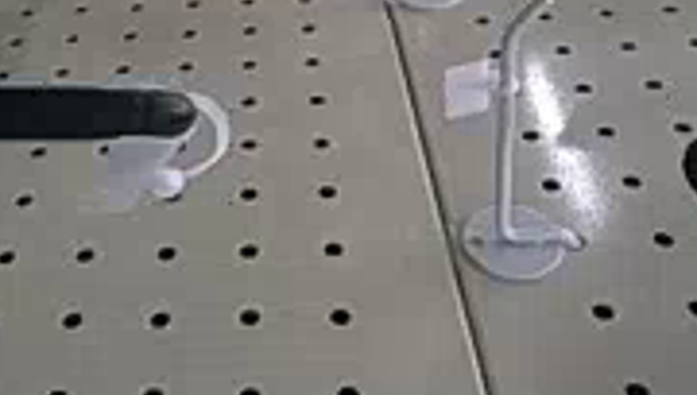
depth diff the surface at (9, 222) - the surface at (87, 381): 47 millimetres.
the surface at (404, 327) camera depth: 280 millimetres.
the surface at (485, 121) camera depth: 359 millimetres.
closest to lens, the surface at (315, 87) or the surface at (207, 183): The surface at (207, 183).
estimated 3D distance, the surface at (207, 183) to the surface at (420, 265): 87 millimetres.
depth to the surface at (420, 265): 300 millimetres.
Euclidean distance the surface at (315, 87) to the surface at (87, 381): 171 millimetres.
